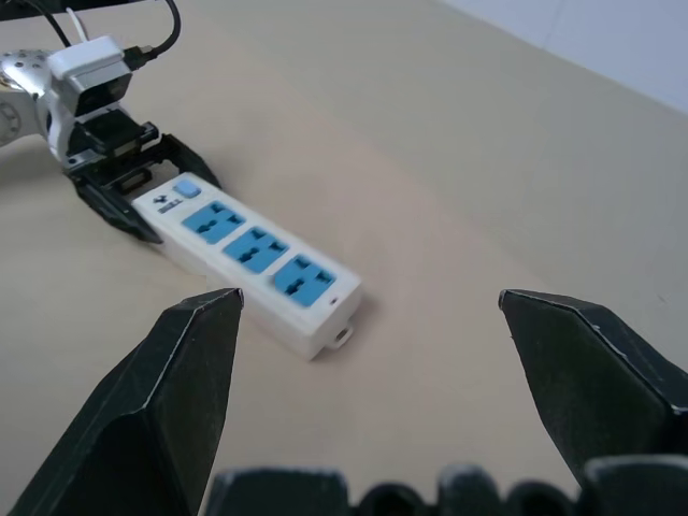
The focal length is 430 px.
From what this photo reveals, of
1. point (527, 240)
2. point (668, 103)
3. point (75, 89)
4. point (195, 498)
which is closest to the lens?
point (195, 498)

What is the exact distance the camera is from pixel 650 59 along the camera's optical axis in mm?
526

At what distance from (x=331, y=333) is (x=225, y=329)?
7.46 inches

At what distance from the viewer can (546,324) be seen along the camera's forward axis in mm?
84

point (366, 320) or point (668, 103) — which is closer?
point (366, 320)

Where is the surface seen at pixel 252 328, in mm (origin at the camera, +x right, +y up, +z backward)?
(-57, -47, -282)

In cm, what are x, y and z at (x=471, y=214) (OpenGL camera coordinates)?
(11.9, 3.8, -38.0)

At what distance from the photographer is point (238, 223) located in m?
0.31

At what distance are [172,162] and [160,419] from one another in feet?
1.10

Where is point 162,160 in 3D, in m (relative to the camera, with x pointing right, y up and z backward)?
(-0.148, 0.082, -0.357)

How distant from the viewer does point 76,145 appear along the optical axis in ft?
1.04

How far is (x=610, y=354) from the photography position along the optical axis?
2.61 inches

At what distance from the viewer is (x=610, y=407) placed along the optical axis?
6.6cm

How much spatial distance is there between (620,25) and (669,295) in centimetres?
39.1

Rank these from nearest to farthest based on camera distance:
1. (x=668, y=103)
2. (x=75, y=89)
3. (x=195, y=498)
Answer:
(x=195, y=498)
(x=75, y=89)
(x=668, y=103)

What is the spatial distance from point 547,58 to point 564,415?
27.59 inches

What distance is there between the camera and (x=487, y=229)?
1.213 ft

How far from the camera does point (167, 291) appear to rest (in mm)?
299

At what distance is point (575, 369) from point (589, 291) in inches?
11.76

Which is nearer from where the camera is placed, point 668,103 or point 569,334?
point 569,334

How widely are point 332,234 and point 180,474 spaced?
0.945ft

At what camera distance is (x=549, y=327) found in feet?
0.27

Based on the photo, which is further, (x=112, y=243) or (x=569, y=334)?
(x=112, y=243)
